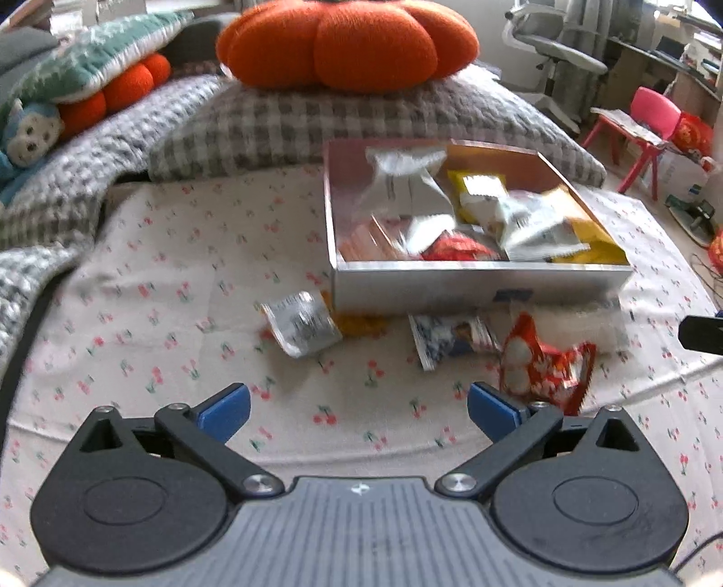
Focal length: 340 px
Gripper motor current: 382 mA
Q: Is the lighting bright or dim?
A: Bright, indoor lighting
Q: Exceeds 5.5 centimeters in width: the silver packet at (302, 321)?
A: no
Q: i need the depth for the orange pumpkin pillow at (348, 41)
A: about 27.2 centimeters
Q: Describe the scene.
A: An open box of snack packets sits on a white cloth with a red cherry pattern, and more packets lie in front of it. A gripper with dark fingers and blue tips is at the bottom of the view. Behind are checked cushions, a puffy orange pillow, a small pink chair and an office chair.
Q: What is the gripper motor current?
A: The gripper motor current is 382 mA.
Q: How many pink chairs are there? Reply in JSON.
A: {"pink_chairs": 1}
